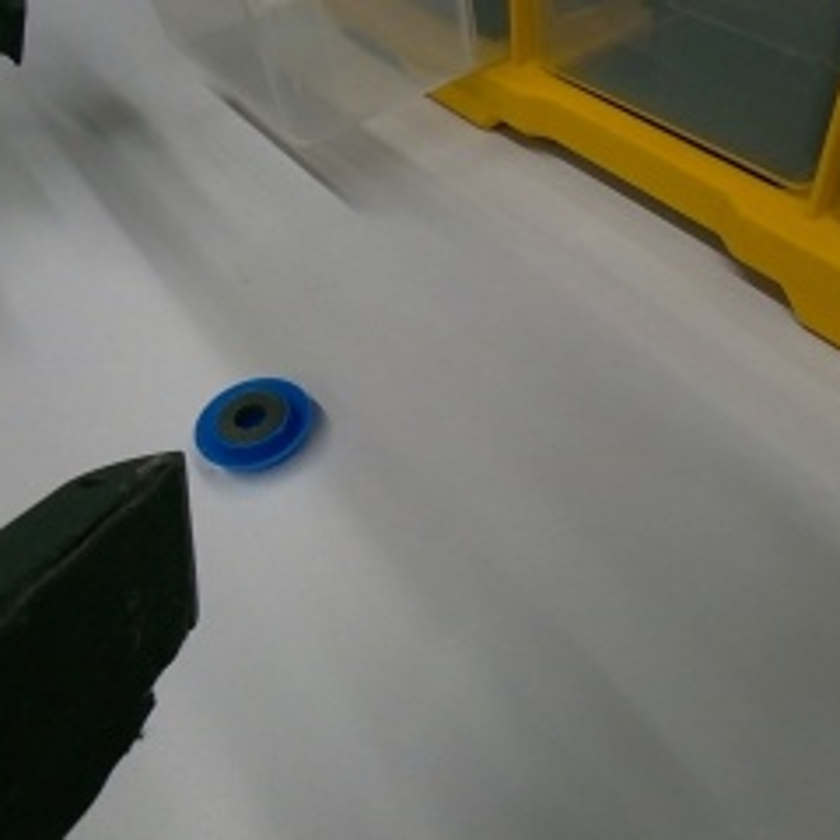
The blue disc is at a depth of 0.19 meters.
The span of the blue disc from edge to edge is 0.03 meters.
